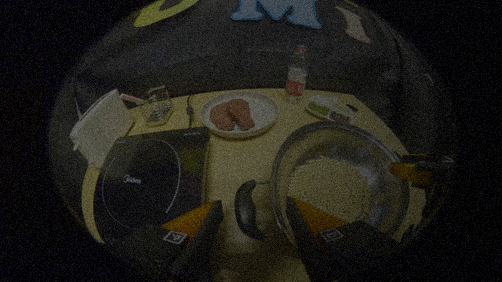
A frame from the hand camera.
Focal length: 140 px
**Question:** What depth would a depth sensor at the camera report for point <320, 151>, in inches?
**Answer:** about 9.7 inches

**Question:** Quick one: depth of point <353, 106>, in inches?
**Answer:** about 17.8 inches

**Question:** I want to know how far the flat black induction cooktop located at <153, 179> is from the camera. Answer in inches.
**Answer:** about 6.8 inches

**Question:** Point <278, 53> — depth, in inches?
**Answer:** about 15.8 inches

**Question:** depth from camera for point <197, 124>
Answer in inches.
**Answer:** about 13.7 inches

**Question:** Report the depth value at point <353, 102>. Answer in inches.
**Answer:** about 18.7 inches

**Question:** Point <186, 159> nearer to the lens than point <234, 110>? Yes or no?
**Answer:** yes

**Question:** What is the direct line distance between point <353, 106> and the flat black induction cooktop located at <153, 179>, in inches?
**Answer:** about 28.1 inches

